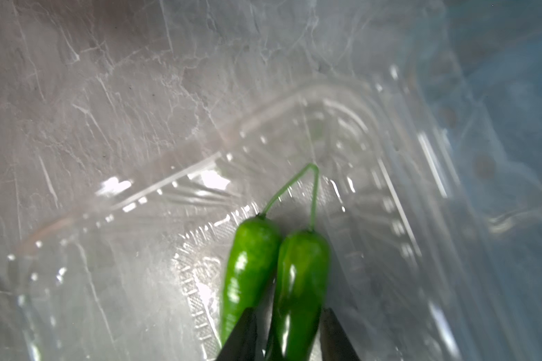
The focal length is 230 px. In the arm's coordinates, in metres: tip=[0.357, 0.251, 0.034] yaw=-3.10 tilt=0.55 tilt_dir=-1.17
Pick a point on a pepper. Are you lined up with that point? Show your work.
Pepper: at (304, 255)
Going straight down, the gripper lands at: (288, 320)
Error right in the image ≈ 0.006 m
Error up in the image ≈ 0.024 m
Image right, in the arm's axes = (cos(yaw), sin(yaw)) = (cos(-3.10), sin(-3.10)) = (-0.999, -0.042)
Image up, in the arm's axes = (-sin(yaw), cos(yaw)) = (0.042, -0.999)
Move = error right * image right + error up * image up = 0.006 * (-0.999, -0.042) + 0.024 * (0.042, -0.999) = (-0.005, -0.024) m
New position = tip + move = (0.357, 0.251) + (-0.005, -0.024) = (0.352, 0.227) m
Length of the move = sqrt((-0.005)^2 + (-0.024)^2) = 0.025 m
Lined up (within 0.02 m)? 0.025 >= 0.02, so no
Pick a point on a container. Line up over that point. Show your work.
Container: at (471, 219)
Going straight down, the gripper lands at: (288, 320)
Error right in the image ≈ 0.077 m
Error up in the image ≈ 0.038 m
Image right, in the arm's axes = (cos(yaw), sin(yaw)) = (cos(-3.10), sin(-3.10)) = (-0.999, -0.042)
Image up, in the arm's axes = (-sin(yaw), cos(yaw)) = (0.042, -0.999)
Move = error right * image right + error up * image up = 0.077 * (-0.999, -0.042) + 0.038 * (0.042, -0.999) = (-0.075, -0.041) m
New position = tip + move = (0.357, 0.251) + (-0.075, -0.041) = (0.282, 0.210) m
Length of the move = sqrt((-0.075)^2 + (-0.041)^2) = 0.085 m
Lined up already (within 0.02 m)? 0.085 >= 0.02, so no
